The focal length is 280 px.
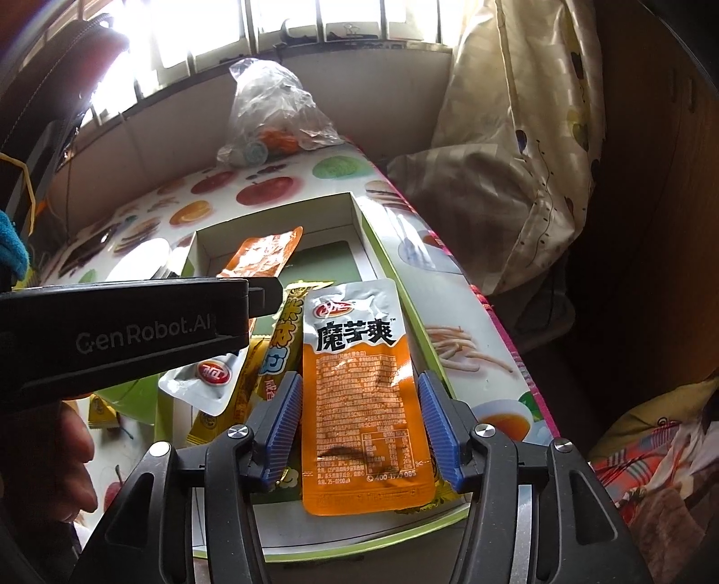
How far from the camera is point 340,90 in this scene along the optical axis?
1.503ft

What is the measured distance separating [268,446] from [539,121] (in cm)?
56.0

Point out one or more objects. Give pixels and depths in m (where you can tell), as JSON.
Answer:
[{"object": "barred window", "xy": [269, 27]}, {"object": "curtain", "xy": [516, 112], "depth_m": 0.330}]

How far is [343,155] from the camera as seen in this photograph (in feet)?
1.29

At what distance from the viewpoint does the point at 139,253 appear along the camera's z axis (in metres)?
0.17

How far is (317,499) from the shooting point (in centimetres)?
9.0

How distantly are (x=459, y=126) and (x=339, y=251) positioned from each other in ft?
1.66

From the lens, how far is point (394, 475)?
0.10m

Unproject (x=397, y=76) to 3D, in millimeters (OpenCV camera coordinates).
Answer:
(85, -509, 452)

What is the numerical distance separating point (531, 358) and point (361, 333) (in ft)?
2.32

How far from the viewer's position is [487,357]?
0.510 feet

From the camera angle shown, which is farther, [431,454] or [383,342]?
[383,342]

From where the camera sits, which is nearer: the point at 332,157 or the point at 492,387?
the point at 492,387

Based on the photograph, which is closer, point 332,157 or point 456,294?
point 456,294

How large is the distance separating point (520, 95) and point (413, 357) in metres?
0.50

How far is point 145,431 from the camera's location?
134mm

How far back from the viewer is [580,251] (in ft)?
1.66

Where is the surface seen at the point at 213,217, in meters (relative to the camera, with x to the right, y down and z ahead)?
(-0.185, -0.114, 0.307)
